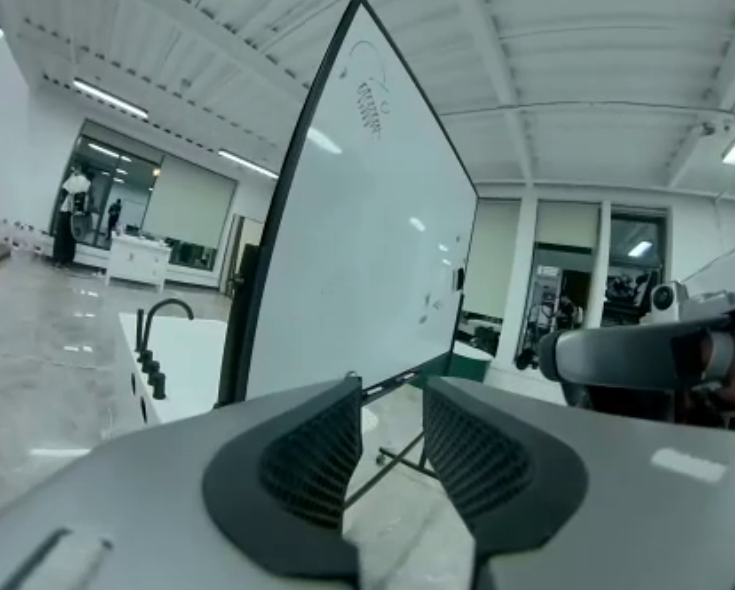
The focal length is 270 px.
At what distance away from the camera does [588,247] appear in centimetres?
253.8

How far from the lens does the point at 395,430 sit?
6.661 feet

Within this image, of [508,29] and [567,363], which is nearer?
[567,363]

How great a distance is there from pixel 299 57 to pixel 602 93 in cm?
261.7

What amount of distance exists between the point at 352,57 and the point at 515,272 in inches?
125.61

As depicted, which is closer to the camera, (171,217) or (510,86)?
(510,86)

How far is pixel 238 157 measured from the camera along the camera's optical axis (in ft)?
12.616

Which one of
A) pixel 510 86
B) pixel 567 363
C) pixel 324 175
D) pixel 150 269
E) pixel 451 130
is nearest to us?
pixel 567 363

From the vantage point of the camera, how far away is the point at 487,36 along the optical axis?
1.052 metres

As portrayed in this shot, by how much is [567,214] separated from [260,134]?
452.0 centimetres

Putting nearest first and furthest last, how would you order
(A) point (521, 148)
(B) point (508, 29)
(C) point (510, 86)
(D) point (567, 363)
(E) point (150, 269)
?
1. (D) point (567, 363)
2. (B) point (508, 29)
3. (C) point (510, 86)
4. (A) point (521, 148)
5. (E) point (150, 269)

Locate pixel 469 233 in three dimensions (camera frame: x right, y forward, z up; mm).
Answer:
(544, 1326, 319)

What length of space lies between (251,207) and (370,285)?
507.3 centimetres

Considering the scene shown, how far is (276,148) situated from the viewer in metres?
3.958

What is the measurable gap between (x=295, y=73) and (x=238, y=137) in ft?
7.140

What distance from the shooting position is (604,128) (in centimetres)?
154.7

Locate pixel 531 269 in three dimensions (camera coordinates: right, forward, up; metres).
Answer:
(2.033, 2.947, 0.269)

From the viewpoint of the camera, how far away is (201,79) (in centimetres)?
222.9

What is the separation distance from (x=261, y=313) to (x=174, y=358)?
1072 millimetres

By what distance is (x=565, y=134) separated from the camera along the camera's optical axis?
1.843m

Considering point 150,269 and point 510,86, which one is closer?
point 510,86

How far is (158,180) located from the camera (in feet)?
12.763

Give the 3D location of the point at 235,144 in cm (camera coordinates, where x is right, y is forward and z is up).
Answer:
(-233.9, 391.6, 247.8)
